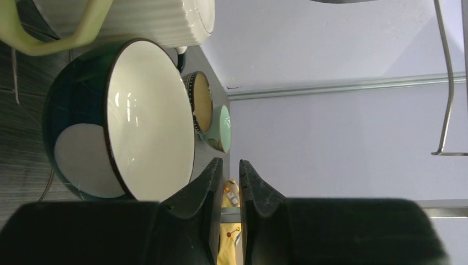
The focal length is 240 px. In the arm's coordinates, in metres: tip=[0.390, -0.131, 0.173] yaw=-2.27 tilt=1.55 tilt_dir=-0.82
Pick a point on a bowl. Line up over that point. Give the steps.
Bowl: pixel (101, 85)
Going straight down, the gripper lands at: (24, 181)
Error right in the picture ≈ -0.066 m (as if seen from straight overhead; perspective puts the point's pixel right of the landing spot)
Error up in the picture ≈ 0.012 m
Picture right, in the arm's axes = (cos(yaw), sin(yaw)) = (cos(-2.27), sin(-2.27)) = (-0.644, -0.765)
Picture up, in the arm's axes = (-sin(yaw), cos(yaw)) = (0.765, -0.644)
Move = error right × picture right + error up × picture up = -0.066 × (-0.644, -0.765) + 0.012 × (0.765, -0.644) = (0.052, 0.043) m
Goal = tip + move = (0.390, -0.131) + (0.052, 0.043) = (0.442, -0.088) m
Length of the move = √(0.052² + 0.043²) = 0.067 m
Lined up before the move (within 0.02 m)? 0.067 ≥ 0.02, so no
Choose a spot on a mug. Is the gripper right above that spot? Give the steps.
Mug: pixel (195, 80)
Going straight down, the gripper lands at: (24, 181)
Error right in the picture ≈ 0.144 m
Error up in the picture ≈ 0.236 m
Picture right, in the arm's axes = (cos(yaw), sin(yaw)) = (cos(-2.27), sin(-2.27)) = (-0.644, -0.765)
Picture up, in the arm's axes = (-sin(yaw), cos(yaw)) = (0.765, -0.644)
Move = error right × picture right + error up × picture up = 0.144 × (-0.644, -0.765) + 0.236 × (0.765, -0.644) = (0.088, -0.262) m
Goal = tip + move = (0.390, -0.131) + (0.088, -0.262) = (0.478, -0.393) m
Length of the move = √(0.088² + (-0.262)²) = 0.276 m
Lined up (within 0.02 m)? 0.276 ≥ 0.02, so no
